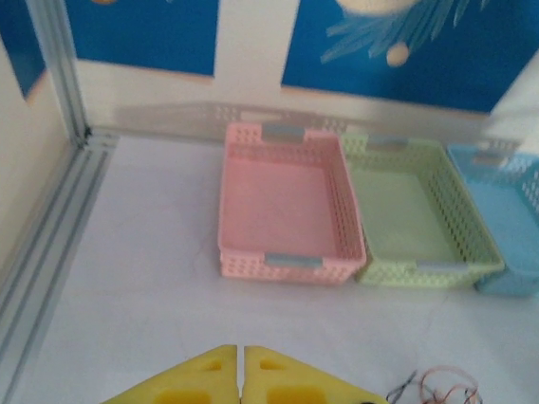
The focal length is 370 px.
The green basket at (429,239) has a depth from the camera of 66.2 cm.
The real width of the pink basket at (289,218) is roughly 23.1 cm.
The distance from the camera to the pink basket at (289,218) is 65.4 cm.
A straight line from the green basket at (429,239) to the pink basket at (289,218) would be 25.4 cm long.
